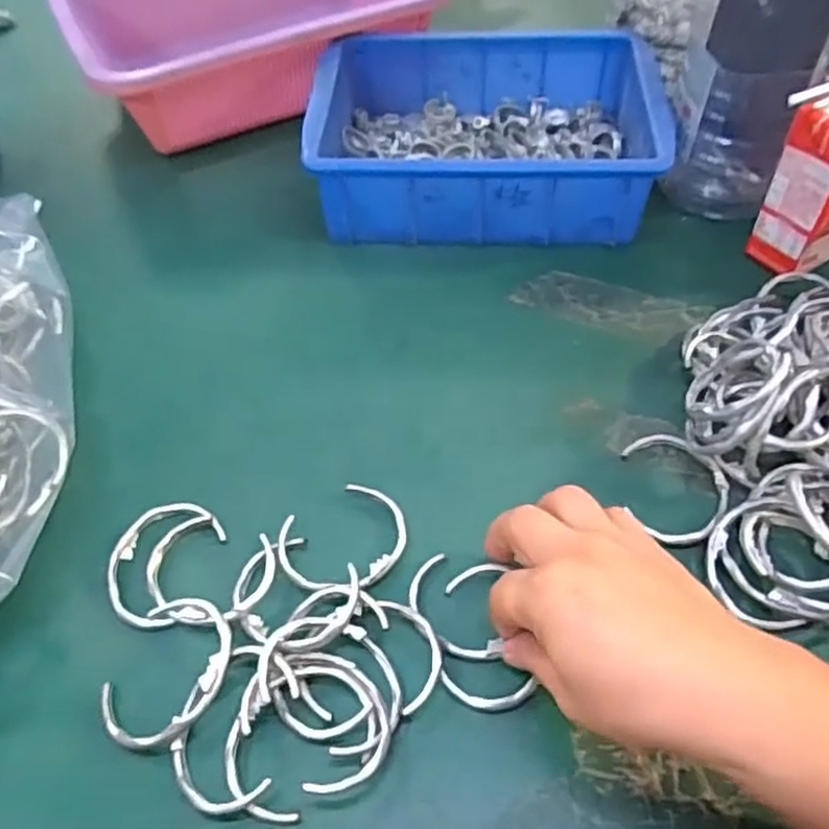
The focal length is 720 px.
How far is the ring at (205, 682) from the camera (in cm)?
33.2
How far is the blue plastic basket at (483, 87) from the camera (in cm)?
53.6
